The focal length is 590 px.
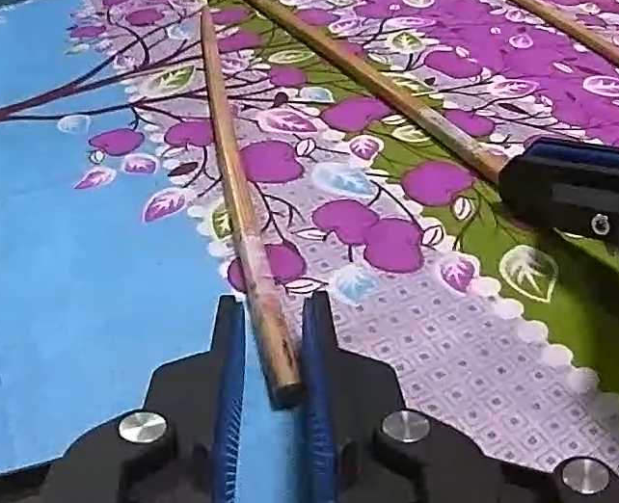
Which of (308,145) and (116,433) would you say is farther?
(308,145)

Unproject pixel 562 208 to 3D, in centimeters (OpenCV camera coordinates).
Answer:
(6.5, -0.9, 14.2)

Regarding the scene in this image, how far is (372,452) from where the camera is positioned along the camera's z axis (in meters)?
0.083

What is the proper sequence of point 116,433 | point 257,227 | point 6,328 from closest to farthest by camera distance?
point 116,433 → point 6,328 → point 257,227

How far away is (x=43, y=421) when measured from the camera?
0.119 meters

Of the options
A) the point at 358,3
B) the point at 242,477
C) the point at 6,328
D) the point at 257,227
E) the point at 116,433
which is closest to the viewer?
the point at 116,433

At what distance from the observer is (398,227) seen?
0.167 meters

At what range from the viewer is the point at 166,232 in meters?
0.167

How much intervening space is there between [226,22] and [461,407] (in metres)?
0.234

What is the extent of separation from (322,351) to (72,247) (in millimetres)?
92

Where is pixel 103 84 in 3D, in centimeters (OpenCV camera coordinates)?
(-8.9, -7.1, 23.9)

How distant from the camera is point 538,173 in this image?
15.5cm

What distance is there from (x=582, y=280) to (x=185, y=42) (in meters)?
0.210

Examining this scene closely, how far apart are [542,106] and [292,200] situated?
112 mm

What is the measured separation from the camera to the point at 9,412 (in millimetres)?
120

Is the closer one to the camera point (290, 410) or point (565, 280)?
point (290, 410)

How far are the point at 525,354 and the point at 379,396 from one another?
0.053 m

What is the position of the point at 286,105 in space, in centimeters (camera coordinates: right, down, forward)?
(-0.8, -5.5, 21.8)

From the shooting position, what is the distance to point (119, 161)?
19.3 centimetres

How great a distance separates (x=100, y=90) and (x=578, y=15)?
25.7 cm

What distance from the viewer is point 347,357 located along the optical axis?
0.340 feet

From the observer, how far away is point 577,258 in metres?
0.153
